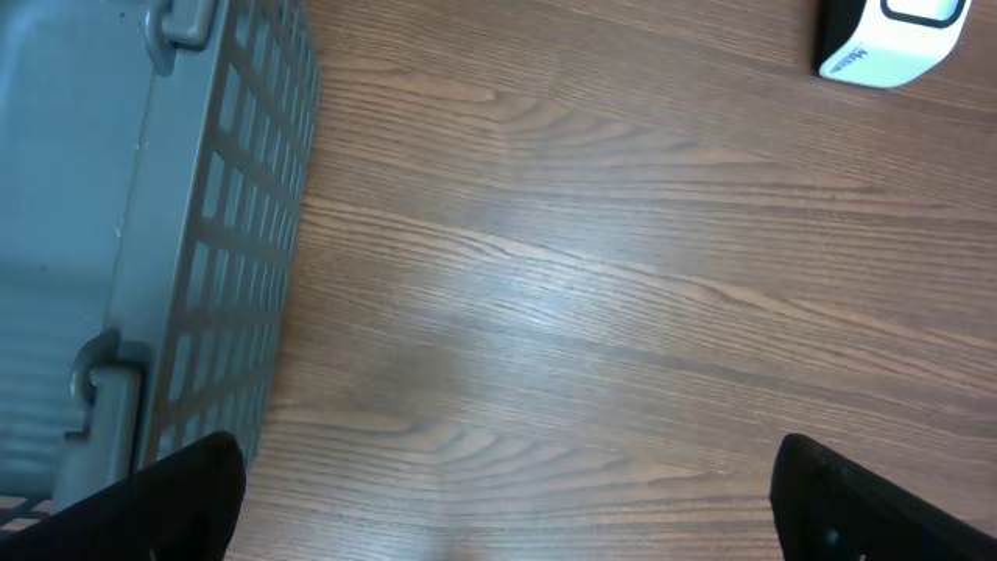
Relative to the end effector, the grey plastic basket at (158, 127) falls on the left.
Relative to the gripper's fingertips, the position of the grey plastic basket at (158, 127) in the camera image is higher.
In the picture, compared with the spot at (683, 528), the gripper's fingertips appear higher.
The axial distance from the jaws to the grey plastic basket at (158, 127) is 9.3 cm.
